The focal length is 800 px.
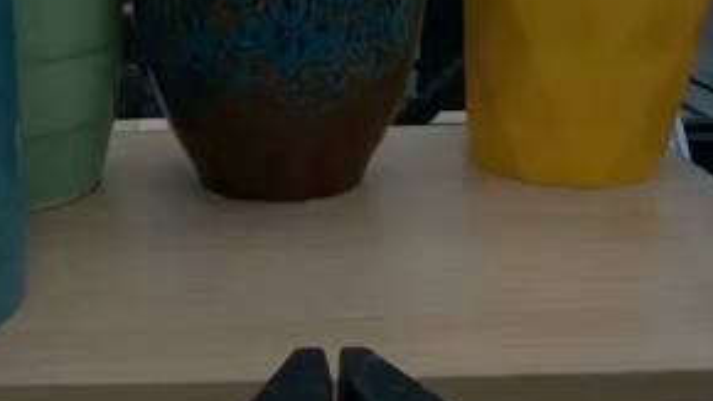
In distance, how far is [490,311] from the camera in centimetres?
21.0

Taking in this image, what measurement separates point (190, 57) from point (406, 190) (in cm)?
9.2

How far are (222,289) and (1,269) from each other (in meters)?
0.06

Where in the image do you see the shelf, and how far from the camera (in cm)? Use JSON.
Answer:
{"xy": [220, 306], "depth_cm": 20.8}

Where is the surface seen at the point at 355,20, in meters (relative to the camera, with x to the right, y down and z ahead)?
(-0.001, -0.053, 0.243)

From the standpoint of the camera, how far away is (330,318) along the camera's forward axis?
20.4cm

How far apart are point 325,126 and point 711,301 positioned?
122 millimetres

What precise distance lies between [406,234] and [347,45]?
6.1 centimetres

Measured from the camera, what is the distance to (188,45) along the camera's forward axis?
0.25 meters

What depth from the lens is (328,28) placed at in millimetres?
241

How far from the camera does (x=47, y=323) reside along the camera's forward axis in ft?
0.64

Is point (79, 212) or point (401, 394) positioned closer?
point (401, 394)

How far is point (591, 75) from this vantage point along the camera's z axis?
0.28m

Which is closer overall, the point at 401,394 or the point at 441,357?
the point at 401,394

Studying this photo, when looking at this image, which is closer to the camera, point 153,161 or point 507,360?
point 507,360

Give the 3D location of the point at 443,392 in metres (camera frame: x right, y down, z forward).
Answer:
(0.020, 0.044, 0.184)

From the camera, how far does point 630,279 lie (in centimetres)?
23.1

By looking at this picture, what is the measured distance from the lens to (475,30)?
298 mm
